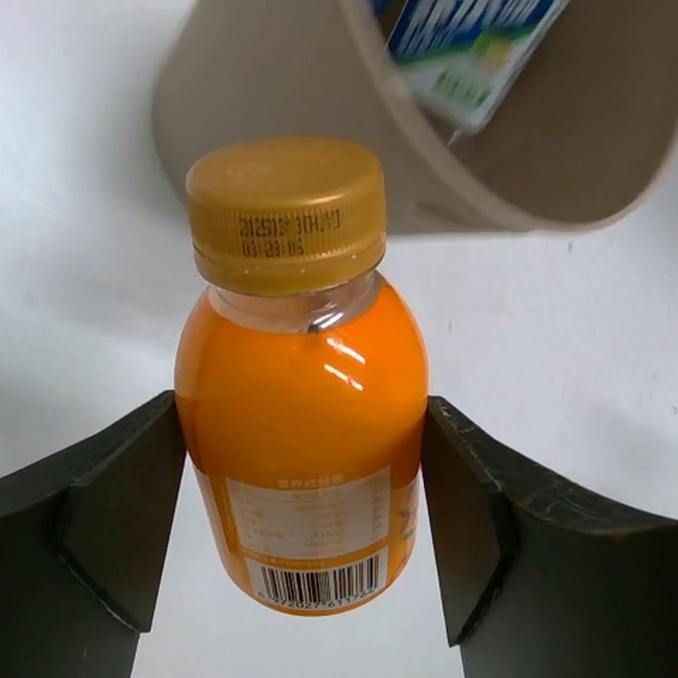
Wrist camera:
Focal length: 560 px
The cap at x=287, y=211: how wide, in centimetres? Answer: Around 3.7 centimetres.
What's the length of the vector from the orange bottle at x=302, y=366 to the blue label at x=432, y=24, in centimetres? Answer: Around 20.5 centimetres.
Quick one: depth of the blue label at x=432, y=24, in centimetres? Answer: Around 24.3 centimetres.
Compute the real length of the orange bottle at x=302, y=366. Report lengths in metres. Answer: Around 0.112 metres.
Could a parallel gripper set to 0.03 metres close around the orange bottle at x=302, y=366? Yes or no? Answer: No.
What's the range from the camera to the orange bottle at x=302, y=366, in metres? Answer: Around 0.108 metres.
